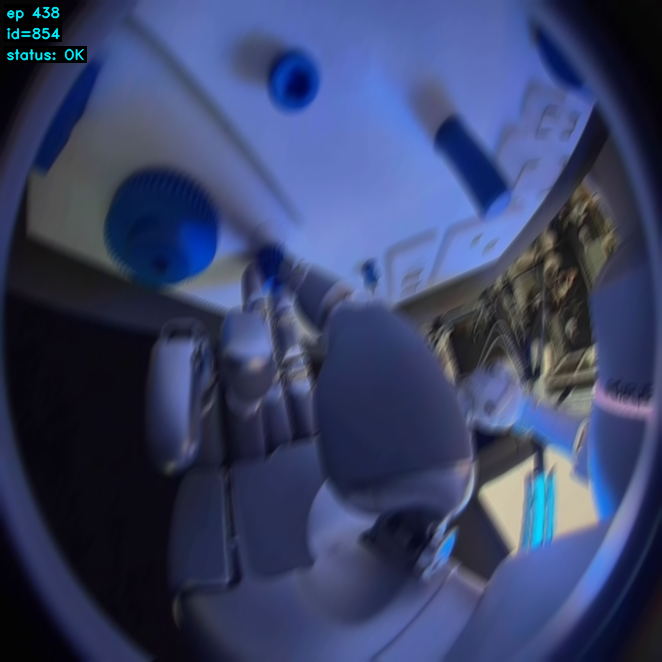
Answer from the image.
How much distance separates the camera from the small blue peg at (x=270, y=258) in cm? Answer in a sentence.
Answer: Seen from the camera, the small blue peg at (x=270, y=258) lies at a depth of 11.4 cm.
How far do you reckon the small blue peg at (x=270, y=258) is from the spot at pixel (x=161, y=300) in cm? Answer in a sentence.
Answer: A string stretched from the small blue peg at (x=270, y=258) to the spot at pixel (x=161, y=300) would measure 11.3 cm.
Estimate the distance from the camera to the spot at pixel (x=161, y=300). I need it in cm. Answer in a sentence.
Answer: The spot at pixel (x=161, y=300) lies at roughly 12.6 cm from the camera.
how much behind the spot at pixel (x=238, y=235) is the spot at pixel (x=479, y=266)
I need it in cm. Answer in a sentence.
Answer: Depth-wise, the spot at pixel (x=479, y=266) exceeds the spot at pixel (x=238, y=235) by 14.2 cm.
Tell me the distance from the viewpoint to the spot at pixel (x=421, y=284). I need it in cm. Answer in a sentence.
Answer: From the viewpoint of this photo, the spot at pixel (x=421, y=284) is 23.6 cm away.
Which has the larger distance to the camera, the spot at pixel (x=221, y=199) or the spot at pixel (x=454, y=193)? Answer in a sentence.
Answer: Of the pair the spot at pixel (x=221, y=199) and the spot at pixel (x=454, y=193), the one farther out is the spot at pixel (x=454, y=193).
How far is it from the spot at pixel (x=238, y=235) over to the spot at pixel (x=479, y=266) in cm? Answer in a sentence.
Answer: In the real scene, the spot at pixel (x=238, y=235) and the spot at pixel (x=479, y=266) are separated by 34.2 cm, point to point.
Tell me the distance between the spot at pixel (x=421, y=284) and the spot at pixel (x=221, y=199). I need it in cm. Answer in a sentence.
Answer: The distance separating the spot at pixel (x=421, y=284) and the spot at pixel (x=221, y=199) is roughly 24.5 cm.
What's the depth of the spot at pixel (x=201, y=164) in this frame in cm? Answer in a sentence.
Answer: The depth of the spot at pixel (x=201, y=164) is 5.6 cm.
